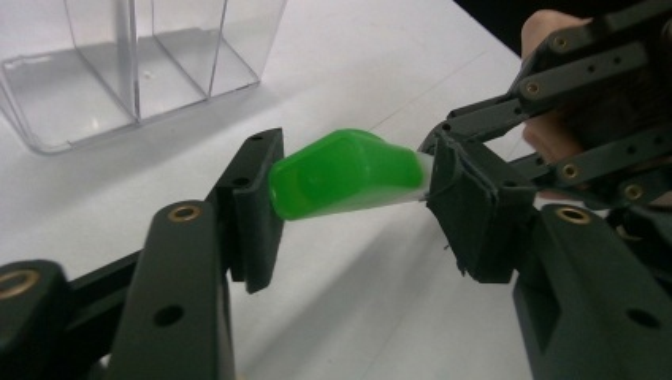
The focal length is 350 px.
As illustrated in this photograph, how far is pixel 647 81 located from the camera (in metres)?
0.13

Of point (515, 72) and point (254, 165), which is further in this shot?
point (515, 72)

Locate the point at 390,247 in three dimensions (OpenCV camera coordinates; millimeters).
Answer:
(32, 33, 199)

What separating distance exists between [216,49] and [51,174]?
92 millimetres

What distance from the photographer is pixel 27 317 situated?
5.1 cm

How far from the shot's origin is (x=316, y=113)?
23.3 centimetres

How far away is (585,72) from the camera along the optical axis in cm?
12.7

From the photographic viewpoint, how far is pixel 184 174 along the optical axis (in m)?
0.17

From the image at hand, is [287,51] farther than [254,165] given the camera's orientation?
Yes

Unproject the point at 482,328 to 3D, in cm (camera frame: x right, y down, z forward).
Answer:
(8.4, 7.9, 19.6)

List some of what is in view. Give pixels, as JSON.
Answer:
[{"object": "green cap", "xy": [344, 174]}, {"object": "clear organizer", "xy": [135, 72]}]

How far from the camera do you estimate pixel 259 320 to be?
0.15 m

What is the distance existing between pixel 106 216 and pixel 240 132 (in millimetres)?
81

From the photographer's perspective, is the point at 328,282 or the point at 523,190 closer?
the point at 523,190

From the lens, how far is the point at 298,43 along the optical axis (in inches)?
10.52

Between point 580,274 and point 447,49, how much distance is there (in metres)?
0.37

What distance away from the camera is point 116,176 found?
0.510 ft

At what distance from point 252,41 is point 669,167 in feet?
0.63
